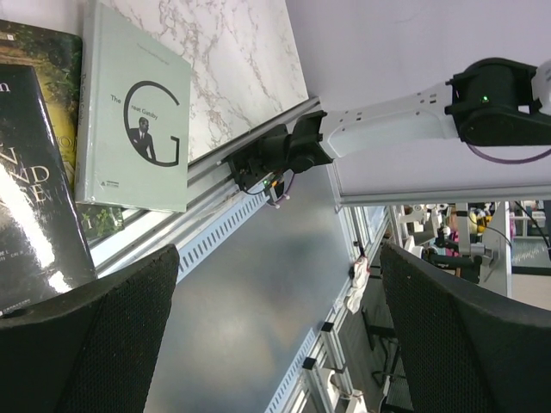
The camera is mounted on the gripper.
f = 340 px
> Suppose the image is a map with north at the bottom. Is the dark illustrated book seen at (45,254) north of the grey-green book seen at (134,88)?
yes
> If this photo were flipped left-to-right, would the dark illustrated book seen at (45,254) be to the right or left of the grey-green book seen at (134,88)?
right
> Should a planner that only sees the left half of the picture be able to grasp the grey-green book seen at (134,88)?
yes
